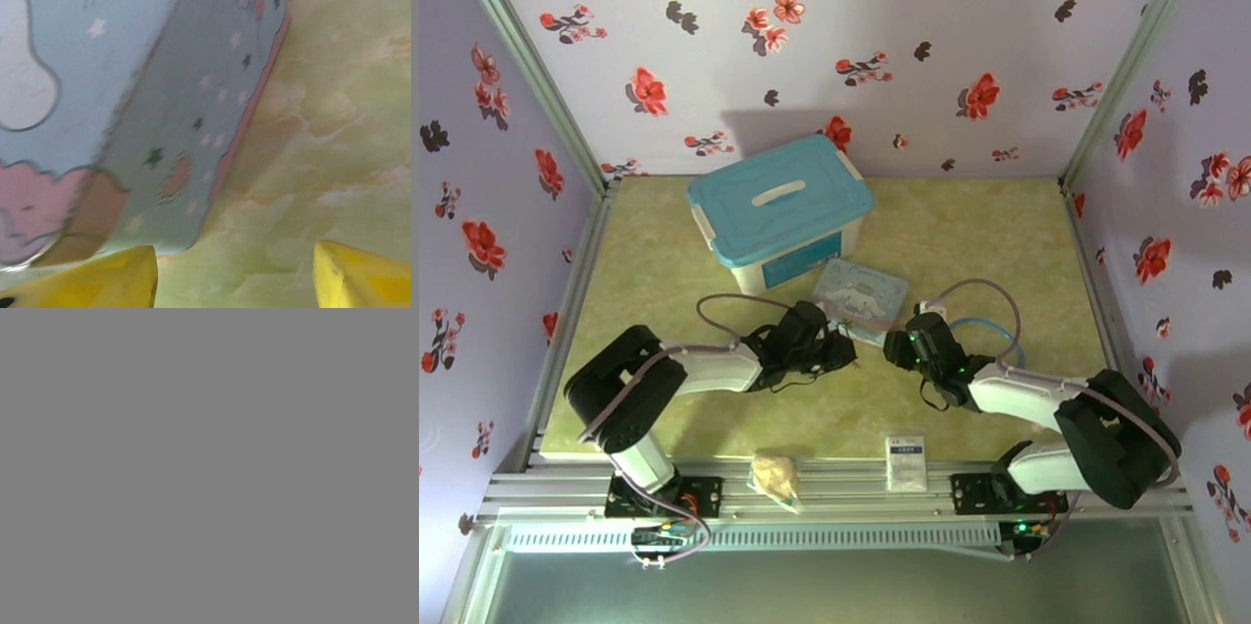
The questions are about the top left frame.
The lateral move that lines the hand up with the tin @ <84, 55> is 3.8cm to the left.
The tin @ <84, 55> lies at roughly 8.3cm from the camera.
Relative to where the jaws point in the wrist view, the tin @ <84, 55> is 5.5cm up.
